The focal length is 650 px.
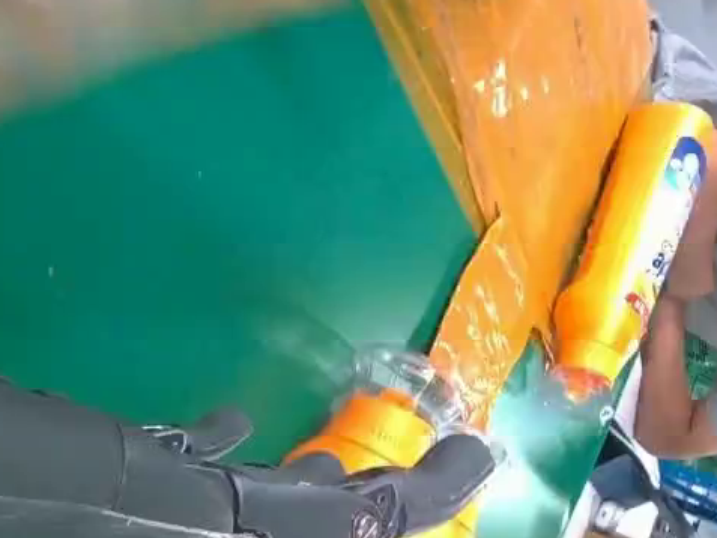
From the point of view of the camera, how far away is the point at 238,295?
28.7 cm

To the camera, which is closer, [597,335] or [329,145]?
[329,145]

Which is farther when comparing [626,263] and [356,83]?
[626,263]

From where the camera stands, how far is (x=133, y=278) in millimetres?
243

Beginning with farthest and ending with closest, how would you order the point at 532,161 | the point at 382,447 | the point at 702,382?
the point at 702,382 > the point at 532,161 > the point at 382,447

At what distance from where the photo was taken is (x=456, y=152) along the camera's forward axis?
1.338 ft

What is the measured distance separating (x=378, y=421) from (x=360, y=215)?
0.353 ft

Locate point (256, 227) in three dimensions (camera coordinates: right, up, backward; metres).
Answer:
(-0.046, 0.018, -0.289)

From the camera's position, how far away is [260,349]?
1.000 feet

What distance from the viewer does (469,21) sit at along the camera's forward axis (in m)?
0.39

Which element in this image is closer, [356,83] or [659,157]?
[356,83]

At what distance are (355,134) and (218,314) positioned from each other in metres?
0.12

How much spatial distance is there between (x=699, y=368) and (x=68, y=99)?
2.940ft

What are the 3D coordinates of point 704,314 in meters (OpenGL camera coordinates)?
(0.440, -0.059, -0.844)

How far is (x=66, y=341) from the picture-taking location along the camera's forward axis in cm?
22.5

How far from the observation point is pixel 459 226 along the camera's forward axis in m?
0.43

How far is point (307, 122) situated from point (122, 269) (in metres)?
0.11

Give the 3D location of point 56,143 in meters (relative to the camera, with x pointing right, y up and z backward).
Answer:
(-0.099, 0.041, -0.210)

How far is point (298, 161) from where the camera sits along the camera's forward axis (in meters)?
0.30

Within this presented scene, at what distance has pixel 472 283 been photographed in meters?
0.45

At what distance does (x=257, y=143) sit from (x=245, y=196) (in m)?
0.02

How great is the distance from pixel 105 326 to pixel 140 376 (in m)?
0.03

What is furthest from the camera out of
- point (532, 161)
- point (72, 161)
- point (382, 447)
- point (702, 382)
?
point (702, 382)
